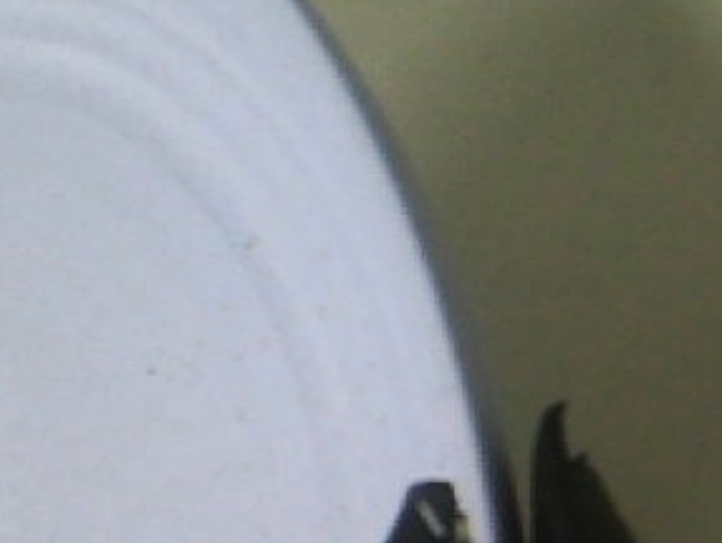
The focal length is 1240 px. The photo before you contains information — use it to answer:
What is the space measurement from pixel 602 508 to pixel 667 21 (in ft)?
0.41

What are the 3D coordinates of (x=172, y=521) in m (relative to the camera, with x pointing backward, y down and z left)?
(-0.161, 0.031, 0.023)

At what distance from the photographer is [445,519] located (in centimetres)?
10.3

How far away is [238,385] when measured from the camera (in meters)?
0.15

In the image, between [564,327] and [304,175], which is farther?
[564,327]

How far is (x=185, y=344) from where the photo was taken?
0.16 meters

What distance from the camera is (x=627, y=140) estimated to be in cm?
20.7

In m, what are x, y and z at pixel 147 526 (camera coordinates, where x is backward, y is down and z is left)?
(-0.164, 0.032, 0.027)

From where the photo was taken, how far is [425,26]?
0.788 feet

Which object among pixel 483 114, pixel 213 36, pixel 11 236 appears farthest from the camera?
pixel 483 114

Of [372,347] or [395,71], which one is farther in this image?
[395,71]

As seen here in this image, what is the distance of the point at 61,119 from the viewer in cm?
17.5

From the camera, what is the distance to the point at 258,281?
154 mm

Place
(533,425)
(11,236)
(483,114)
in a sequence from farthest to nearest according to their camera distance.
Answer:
(483,114), (533,425), (11,236)

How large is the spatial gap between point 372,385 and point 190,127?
42 millimetres

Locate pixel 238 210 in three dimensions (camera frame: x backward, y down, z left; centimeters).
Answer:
(-15.5, -0.7, 1.5)

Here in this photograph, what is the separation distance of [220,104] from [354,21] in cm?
10.5

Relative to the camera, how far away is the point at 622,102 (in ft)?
0.69

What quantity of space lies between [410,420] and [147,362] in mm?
45

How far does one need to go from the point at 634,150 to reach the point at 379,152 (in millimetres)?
91

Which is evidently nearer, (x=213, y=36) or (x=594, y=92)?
(x=213, y=36)

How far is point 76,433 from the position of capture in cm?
17.3

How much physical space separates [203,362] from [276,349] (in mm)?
12
